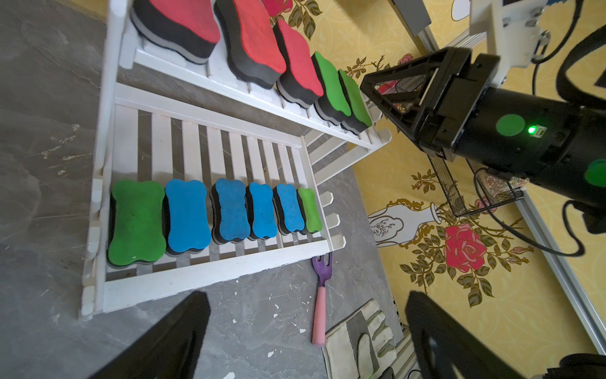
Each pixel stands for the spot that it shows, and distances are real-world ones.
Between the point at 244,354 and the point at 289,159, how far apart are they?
31.0cm

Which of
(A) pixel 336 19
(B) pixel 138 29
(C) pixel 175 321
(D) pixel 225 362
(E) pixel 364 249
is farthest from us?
(E) pixel 364 249

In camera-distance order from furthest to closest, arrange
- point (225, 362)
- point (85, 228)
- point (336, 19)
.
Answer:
point (336, 19), point (225, 362), point (85, 228)

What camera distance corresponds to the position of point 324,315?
445mm

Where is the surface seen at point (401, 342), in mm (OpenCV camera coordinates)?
(285, 436, 619)

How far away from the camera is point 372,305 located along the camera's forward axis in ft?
1.91

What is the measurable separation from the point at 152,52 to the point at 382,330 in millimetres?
696

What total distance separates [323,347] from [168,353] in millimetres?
447

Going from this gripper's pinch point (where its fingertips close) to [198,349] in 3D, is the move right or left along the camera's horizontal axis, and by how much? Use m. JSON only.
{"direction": "left", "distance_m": 0.051}

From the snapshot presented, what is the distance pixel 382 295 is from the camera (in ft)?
2.13

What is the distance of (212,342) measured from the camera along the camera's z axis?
31.2 cm

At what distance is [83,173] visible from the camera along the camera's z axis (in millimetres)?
287

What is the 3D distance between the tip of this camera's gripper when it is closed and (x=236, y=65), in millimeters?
140

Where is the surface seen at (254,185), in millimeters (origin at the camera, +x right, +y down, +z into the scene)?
(-67, 1, 284)

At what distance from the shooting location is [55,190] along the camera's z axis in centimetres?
26.3

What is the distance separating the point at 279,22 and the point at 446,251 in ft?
2.44

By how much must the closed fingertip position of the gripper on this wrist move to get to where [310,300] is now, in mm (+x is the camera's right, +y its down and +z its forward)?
(15, 187, 367)

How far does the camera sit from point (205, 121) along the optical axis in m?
0.29

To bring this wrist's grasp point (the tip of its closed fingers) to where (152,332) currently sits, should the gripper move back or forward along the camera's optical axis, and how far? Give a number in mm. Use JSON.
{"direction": "back", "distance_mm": 25}

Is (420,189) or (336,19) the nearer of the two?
(336,19)

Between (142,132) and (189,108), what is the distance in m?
0.06

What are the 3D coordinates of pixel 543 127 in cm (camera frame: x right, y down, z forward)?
(16.2, -3.6, 14.3)

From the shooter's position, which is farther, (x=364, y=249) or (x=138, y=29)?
(x=364, y=249)

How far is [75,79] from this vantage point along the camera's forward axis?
323 millimetres

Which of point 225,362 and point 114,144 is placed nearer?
point 114,144

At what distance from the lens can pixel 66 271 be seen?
0.802 ft

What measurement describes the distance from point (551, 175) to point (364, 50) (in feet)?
1.98
